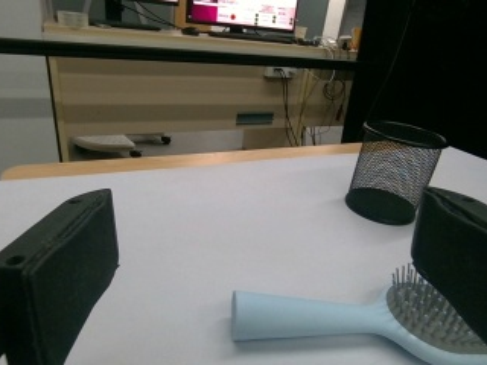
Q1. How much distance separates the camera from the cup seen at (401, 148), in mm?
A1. 339 millimeters.

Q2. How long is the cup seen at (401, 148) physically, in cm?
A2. 12.3 centimeters.

